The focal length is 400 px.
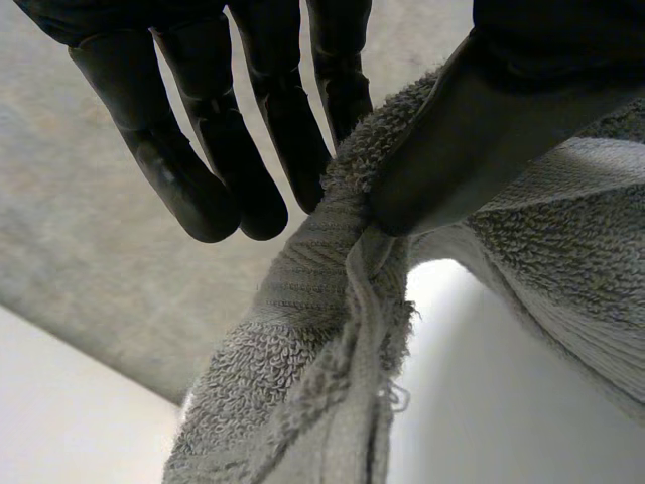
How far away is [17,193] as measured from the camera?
0.585m

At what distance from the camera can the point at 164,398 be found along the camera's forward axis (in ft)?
2.300

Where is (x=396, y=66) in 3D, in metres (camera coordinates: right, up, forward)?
(0.138, 0.339, 0.744)

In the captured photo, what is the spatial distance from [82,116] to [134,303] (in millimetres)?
305

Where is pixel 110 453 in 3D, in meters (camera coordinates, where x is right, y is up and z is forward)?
(-0.270, -0.263, 0.496)

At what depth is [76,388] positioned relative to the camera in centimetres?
55.7

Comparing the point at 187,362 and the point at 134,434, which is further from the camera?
the point at 187,362

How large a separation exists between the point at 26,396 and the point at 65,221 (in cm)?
26.0

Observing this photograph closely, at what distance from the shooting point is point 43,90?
57.2 cm

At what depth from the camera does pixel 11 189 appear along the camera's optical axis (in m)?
0.582

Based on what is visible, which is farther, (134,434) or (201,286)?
(201,286)

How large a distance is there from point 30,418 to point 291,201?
0.483m

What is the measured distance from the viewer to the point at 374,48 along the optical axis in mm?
723

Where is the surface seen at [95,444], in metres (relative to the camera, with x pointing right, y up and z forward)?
(-0.287, -0.250, 0.493)

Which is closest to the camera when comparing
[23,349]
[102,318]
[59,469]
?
[59,469]

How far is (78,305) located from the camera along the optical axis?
63.9 cm

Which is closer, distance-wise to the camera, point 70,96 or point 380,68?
point 70,96

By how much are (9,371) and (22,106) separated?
37.1 centimetres

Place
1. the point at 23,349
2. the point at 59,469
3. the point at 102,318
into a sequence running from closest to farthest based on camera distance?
the point at 59,469
the point at 23,349
the point at 102,318

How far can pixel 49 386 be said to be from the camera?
527mm

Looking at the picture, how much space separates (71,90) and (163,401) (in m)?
0.524

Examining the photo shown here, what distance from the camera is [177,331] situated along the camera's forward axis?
69.9cm

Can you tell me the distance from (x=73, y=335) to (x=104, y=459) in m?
0.245
